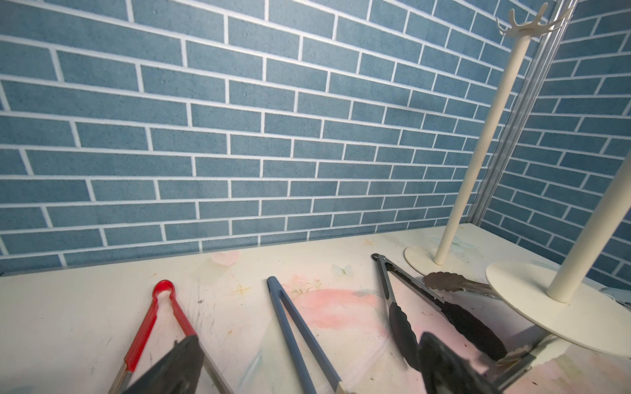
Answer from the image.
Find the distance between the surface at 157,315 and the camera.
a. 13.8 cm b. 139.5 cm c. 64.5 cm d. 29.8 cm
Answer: d. 29.8 cm
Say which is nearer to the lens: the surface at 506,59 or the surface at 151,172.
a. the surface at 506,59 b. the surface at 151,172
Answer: b. the surface at 151,172
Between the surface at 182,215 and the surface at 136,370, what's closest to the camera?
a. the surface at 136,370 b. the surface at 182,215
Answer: a. the surface at 136,370
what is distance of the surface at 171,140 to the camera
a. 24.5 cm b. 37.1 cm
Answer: b. 37.1 cm
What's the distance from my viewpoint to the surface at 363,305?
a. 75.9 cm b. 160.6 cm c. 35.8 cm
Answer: c. 35.8 cm
